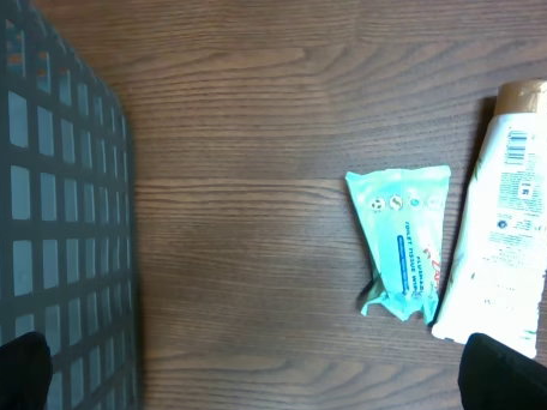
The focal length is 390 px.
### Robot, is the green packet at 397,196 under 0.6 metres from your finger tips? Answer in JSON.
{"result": true}

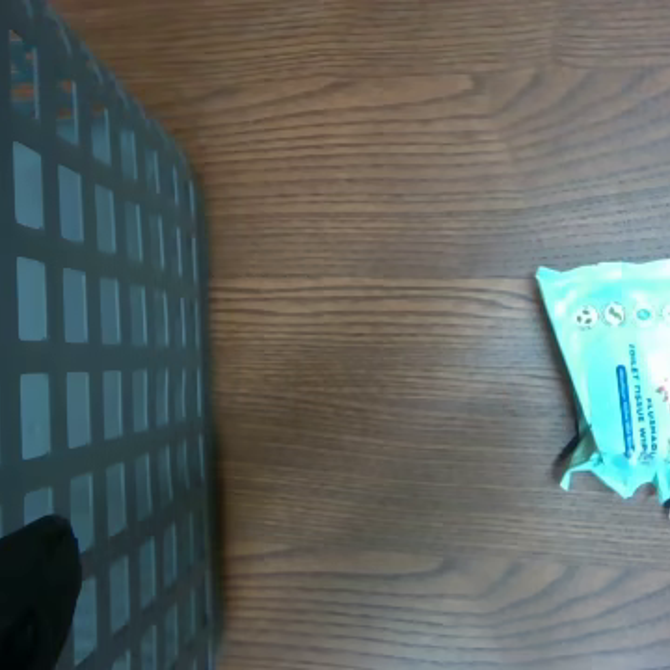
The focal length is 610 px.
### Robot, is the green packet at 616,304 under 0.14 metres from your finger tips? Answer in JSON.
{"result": false}

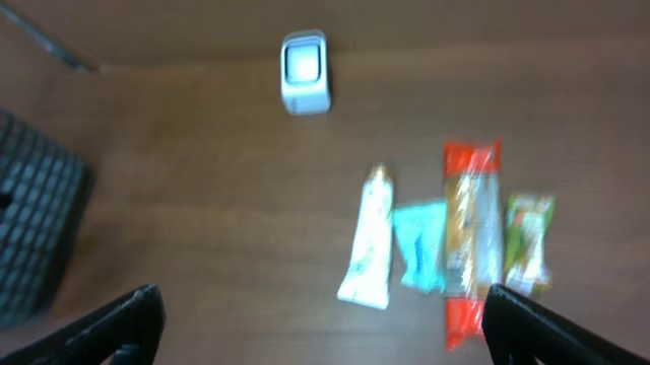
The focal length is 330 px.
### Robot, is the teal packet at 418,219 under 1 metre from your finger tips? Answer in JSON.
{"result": true}

